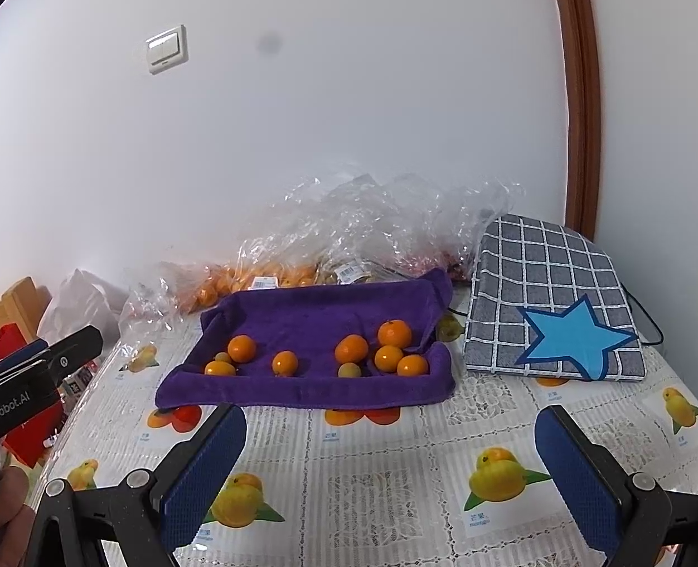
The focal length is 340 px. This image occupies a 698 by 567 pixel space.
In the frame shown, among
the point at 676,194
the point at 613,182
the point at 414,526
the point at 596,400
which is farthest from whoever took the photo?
the point at 613,182

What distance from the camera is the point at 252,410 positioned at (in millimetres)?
379

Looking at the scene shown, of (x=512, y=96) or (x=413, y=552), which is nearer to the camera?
(x=413, y=552)

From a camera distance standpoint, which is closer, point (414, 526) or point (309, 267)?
point (414, 526)

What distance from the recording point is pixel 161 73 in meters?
0.524

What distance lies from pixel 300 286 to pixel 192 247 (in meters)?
0.320

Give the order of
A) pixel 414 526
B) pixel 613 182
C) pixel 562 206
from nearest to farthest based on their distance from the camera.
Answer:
pixel 414 526 → pixel 613 182 → pixel 562 206

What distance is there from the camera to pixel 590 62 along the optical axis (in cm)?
44.0

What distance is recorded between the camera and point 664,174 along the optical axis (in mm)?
349

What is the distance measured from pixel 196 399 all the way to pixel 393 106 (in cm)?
57.3

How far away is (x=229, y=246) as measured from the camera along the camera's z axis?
2.294ft

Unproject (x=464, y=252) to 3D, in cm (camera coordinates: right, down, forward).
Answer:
(17.3, -4.9, 49.6)

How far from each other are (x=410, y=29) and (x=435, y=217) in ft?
1.218

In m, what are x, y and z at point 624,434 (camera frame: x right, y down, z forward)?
(0.277, 0.151, 0.241)

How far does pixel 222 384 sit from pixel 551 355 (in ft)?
1.284

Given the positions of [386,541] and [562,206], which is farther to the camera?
[562,206]

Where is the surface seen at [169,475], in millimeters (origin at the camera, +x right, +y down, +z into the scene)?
(-49, 48, 71)

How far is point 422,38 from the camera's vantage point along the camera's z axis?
50.7 centimetres

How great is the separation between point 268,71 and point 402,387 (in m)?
0.580

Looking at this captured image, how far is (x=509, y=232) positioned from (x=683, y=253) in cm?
30.5

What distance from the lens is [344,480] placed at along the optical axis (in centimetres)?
28.1

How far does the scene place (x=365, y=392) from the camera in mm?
349

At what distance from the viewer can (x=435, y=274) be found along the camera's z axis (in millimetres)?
505
